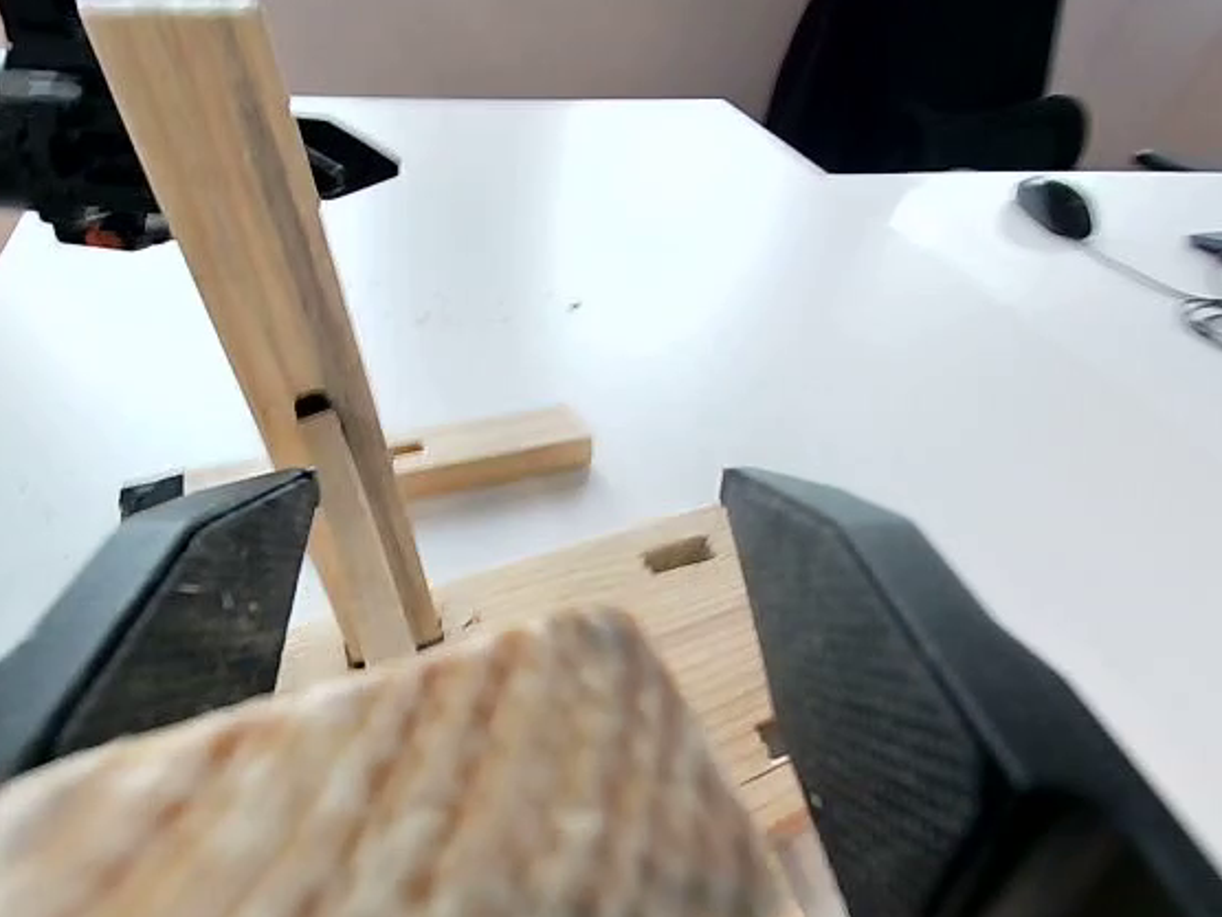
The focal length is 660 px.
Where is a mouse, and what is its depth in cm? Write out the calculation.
Position in the image: (1056, 203)
Endpoints: (1018, 187), (1092, 224)
Span in the image = √((1092 - 1018)² + (224 - 187)²) = 83 px
True span ≈ 8.5 cm
Depth = focal length · true span / span in the image = 660 · 8.5 / 83 = 67.6 cm
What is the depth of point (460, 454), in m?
0.354
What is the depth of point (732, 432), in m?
0.415
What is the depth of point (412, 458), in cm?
34.9
